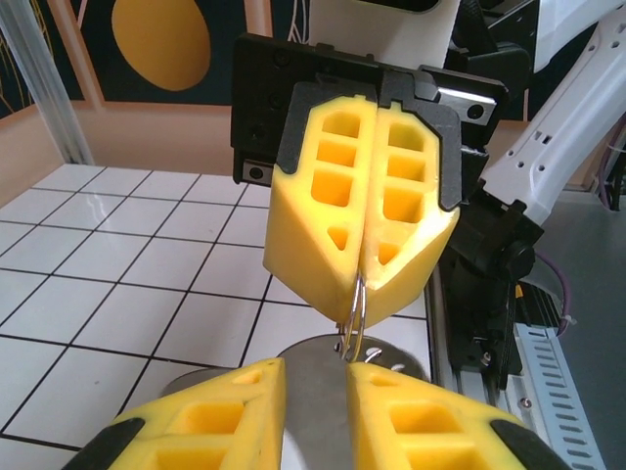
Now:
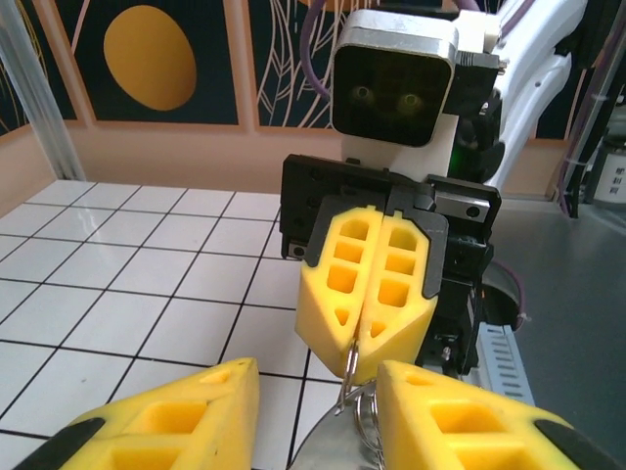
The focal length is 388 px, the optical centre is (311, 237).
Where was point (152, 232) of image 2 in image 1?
[164, 221]
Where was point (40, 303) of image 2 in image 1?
[49, 296]
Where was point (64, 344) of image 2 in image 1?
[74, 341]
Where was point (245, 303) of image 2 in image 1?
[266, 299]
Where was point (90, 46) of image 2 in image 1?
[97, 20]
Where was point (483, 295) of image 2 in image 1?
[521, 293]
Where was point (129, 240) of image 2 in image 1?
[141, 229]
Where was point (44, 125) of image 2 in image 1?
[50, 106]
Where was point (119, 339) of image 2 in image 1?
[133, 337]
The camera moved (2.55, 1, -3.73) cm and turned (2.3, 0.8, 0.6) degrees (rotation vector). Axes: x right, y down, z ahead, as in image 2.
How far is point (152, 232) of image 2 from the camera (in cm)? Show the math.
Same point in image 1: (164, 221)
Lens distortion: small
With the camera's turn undone = (164, 221) rotated by (-2.3, -0.8, -0.6) degrees = (158, 238)
Shift in x = 158 - 152 = 6 px, too small to triangulate
Estimated depth: about 65.3 cm
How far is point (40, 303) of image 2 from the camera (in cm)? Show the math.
Same point in image 1: (49, 296)
Lens distortion: small
With the camera's turn undone = (49, 296) rotated by (-2.3, -0.8, -0.6) degrees = (40, 316)
Shift in y = 316 - 303 = 13 px
Pixels from centre = 316 - 237 = 79 px
Depth = (focal length * move down - pixels from centre * move ahead) / shift = (388 * 1 - 79 * (-3.73)) / 13 = (388 - (-294.67)) / 13 = 682.67 / 13 = 52.5 cm
